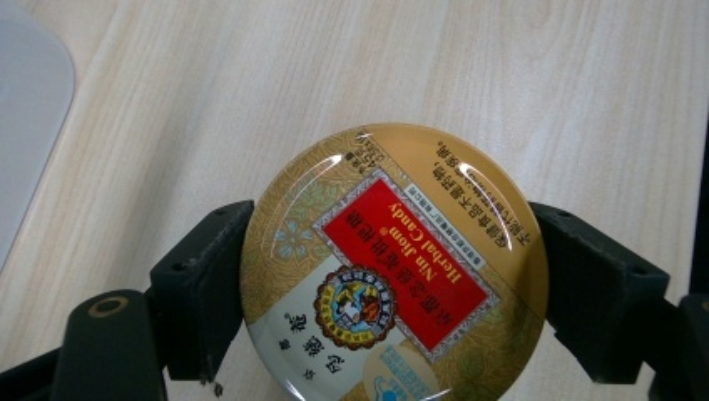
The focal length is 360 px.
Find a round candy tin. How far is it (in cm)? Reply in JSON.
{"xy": [395, 284], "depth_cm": 7.7}
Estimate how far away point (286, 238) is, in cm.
7.8
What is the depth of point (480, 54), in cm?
14.0
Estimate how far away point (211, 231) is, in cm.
7.9
